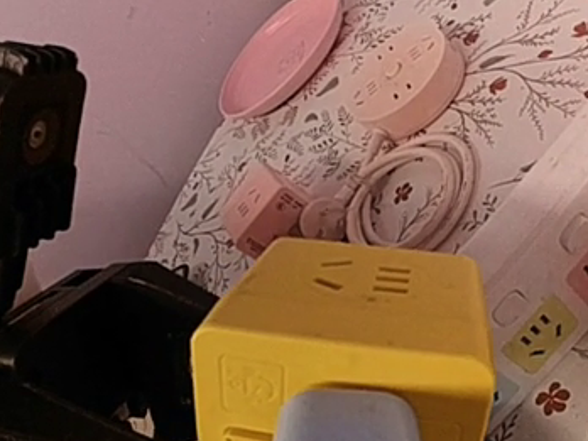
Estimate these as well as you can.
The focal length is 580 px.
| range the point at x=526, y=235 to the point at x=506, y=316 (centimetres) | 3.6 |
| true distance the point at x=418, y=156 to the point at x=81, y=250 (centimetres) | 49.6 |
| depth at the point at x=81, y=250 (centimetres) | 72.8 |
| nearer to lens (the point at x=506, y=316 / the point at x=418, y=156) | point at x=506, y=316 |
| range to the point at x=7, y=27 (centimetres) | 64.2 |
